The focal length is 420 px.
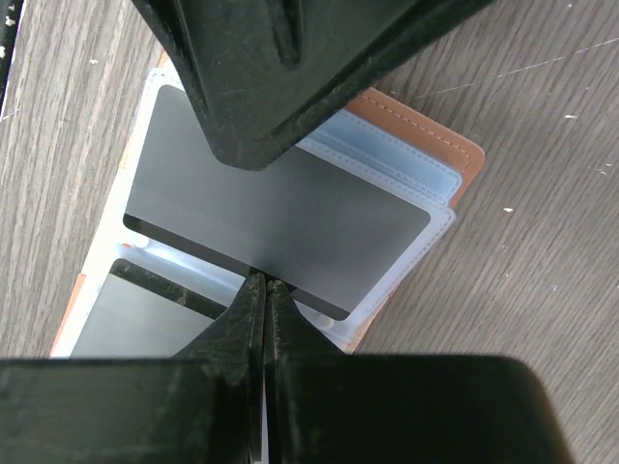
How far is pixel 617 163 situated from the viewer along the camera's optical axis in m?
0.149

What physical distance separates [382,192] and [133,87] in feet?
0.281

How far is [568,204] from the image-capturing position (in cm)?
15.2

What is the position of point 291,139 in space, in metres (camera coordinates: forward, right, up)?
(0.081, -0.004, 0.018)

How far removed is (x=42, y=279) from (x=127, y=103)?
7.4 cm

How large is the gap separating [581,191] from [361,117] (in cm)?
8.3

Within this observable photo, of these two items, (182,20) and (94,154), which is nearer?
(182,20)

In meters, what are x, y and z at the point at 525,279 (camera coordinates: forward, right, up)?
(0.159, 0.079, -0.018)

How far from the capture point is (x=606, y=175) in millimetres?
150

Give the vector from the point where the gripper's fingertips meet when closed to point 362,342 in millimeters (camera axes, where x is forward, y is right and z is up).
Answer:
(14, 36, -23)

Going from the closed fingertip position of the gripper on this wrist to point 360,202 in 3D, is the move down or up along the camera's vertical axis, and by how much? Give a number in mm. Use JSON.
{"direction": "up", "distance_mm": 29}

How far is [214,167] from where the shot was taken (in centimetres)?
12.6

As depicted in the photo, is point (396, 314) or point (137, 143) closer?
point (137, 143)

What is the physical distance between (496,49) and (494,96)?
0.045ft

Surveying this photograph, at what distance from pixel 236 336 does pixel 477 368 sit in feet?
0.210

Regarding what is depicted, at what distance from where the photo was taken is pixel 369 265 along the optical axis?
13.9 centimetres

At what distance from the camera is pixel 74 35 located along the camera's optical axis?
12.5cm

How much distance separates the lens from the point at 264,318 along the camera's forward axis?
4.23 inches

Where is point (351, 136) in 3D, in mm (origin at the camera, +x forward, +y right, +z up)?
(128, 12, 29)

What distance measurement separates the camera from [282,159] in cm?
12.4

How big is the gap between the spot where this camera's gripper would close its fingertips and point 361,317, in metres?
0.036

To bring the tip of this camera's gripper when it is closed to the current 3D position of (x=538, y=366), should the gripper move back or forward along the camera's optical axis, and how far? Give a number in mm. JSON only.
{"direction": "forward", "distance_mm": 23}

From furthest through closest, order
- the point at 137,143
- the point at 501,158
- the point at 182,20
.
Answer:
the point at 501,158 > the point at 137,143 > the point at 182,20

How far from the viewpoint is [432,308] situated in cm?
16.0

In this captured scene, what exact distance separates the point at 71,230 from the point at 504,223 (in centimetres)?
15.3

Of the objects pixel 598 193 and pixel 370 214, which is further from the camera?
pixel 598 193

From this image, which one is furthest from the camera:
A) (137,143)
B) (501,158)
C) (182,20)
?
(501,158)
